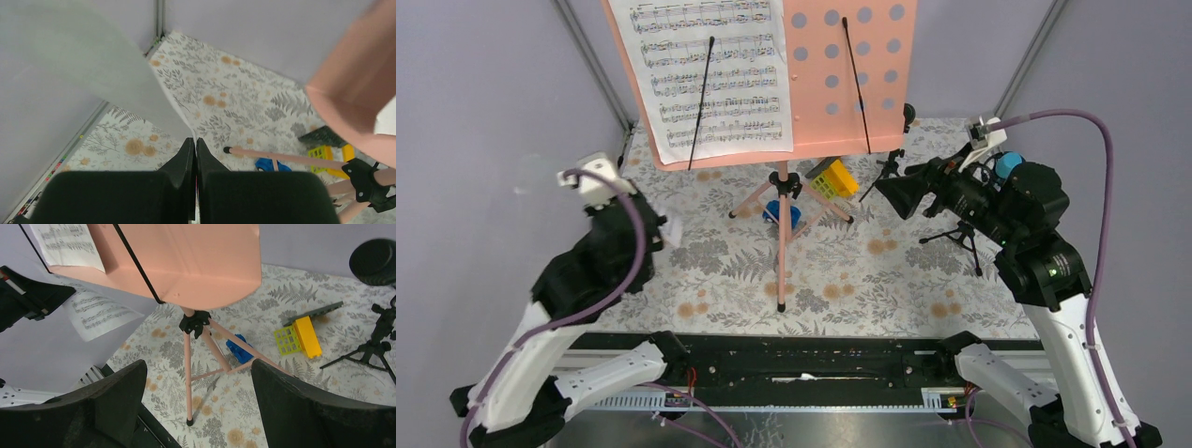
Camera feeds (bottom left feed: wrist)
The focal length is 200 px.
Do you need to move left to be aligned with the small black tripod at column 373, row 348? Answer yes or no.

no

If the hand keeps moving straight where it points, how far until the fingertips are level with the small black tripod at column 373, row 348 (mm)?

165 millimetres

